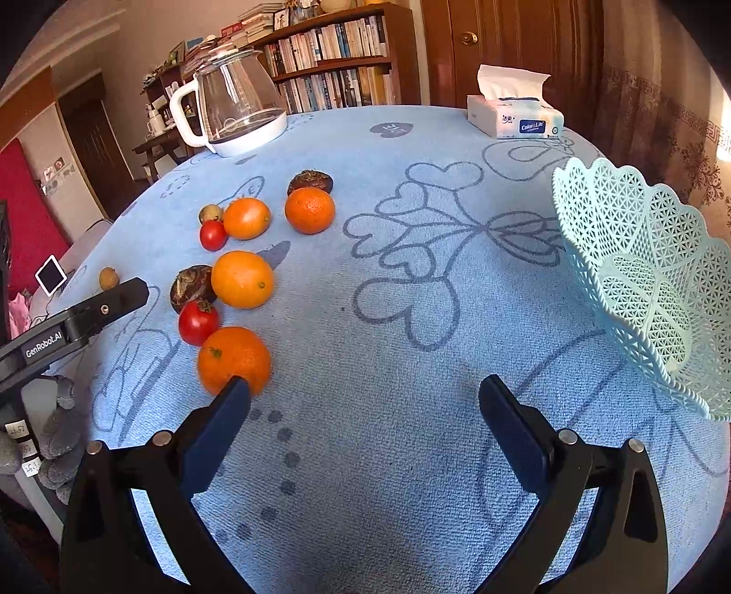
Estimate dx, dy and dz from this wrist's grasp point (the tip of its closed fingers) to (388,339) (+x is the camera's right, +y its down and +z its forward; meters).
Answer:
(0.012, -0.016, 0.016)

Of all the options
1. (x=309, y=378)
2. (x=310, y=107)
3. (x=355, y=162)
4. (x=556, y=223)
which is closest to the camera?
(x=309, y=378)

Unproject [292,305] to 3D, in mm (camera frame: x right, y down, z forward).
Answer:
(-43, 4, 170)

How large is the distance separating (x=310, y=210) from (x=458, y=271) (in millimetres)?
110

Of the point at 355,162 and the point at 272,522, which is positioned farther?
the point at 355,162

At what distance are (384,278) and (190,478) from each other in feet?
0.478

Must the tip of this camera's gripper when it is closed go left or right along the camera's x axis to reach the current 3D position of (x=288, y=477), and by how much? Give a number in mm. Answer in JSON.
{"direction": "left", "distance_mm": 34}

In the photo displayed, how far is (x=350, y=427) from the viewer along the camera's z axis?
118 millimetres

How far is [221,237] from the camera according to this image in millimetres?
216

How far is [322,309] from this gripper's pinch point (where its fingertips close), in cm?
5.2

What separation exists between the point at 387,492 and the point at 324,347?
0.081m

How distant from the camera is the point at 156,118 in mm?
1504

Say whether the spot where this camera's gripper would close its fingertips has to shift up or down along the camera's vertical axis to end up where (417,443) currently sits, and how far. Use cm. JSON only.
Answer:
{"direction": "down", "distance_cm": 2.6}

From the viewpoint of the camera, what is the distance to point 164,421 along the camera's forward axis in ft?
0.404

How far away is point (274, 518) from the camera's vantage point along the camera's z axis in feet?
0.292

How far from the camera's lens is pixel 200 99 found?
0.331 meters

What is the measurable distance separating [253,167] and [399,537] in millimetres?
396

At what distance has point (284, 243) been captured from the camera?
0.212m

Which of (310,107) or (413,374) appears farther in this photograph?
(310,107)

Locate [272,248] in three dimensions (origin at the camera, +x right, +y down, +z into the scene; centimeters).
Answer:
(-7.1, -4.0, 21.1)

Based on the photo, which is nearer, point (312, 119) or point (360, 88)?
point (312, 119)

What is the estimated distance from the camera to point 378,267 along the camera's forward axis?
0.178 m

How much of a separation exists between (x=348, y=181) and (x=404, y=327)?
17.2cm

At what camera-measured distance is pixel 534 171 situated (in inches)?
9.21

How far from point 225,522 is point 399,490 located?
82mm

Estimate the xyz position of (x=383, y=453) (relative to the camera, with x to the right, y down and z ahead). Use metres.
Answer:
(0.009, 0.066, 0.108)

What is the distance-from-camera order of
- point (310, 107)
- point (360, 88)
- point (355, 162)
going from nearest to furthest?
point (355, 162), point (360, 88), point (310, 107)
